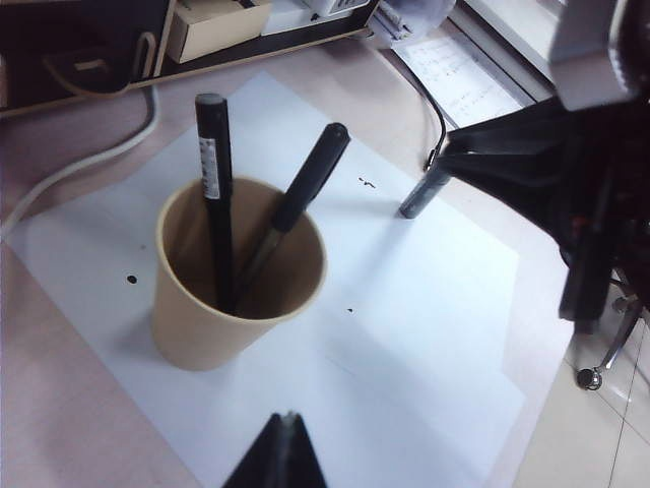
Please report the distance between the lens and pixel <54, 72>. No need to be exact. Looks like 22 cm.
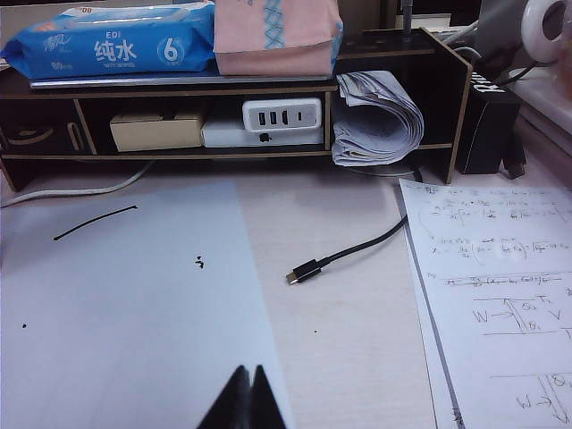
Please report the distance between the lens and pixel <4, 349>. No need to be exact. Looks like 27 cm.
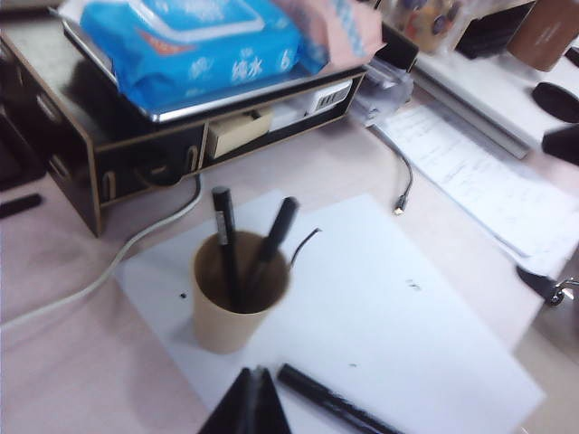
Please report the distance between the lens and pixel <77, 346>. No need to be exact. Looks like 33 cm.
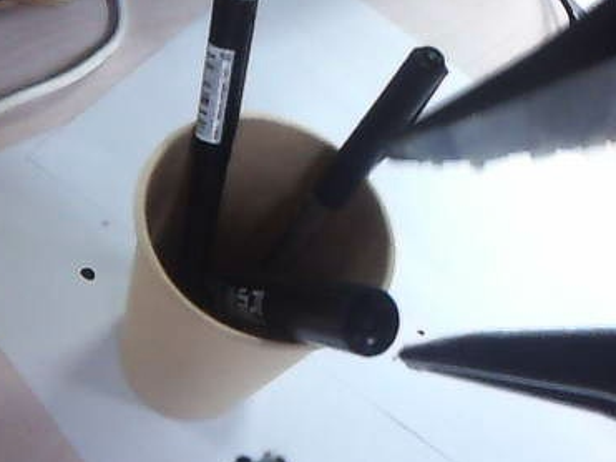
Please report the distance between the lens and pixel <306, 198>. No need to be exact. Looks like 23 cm.
